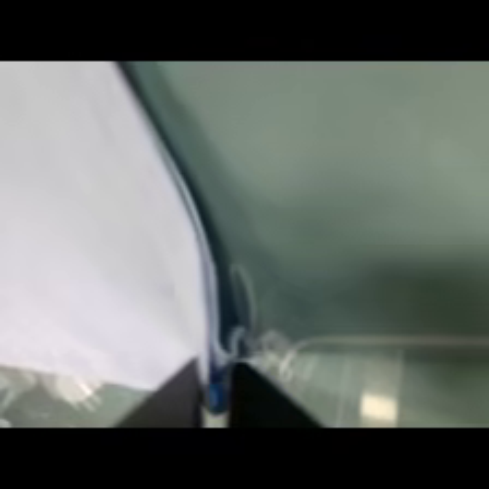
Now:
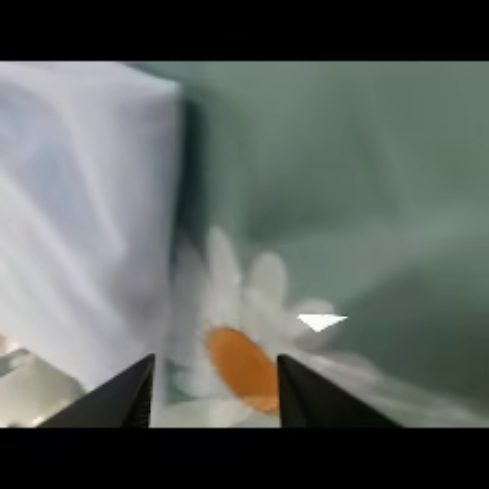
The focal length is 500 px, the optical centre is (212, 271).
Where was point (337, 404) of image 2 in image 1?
on the gripper
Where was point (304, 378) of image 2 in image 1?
on the gripper
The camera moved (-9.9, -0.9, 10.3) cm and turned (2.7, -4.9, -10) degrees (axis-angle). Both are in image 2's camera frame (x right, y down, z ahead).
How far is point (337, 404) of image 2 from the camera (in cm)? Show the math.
Same point in image 1: it moves with the camera, so can't triangulate
Depth by eye ≈ 14.6 cm
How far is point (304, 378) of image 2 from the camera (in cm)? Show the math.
Same point in image 1: it moves with the camera, so can't triangulate
Depth by eye ≈ 16.8 cm
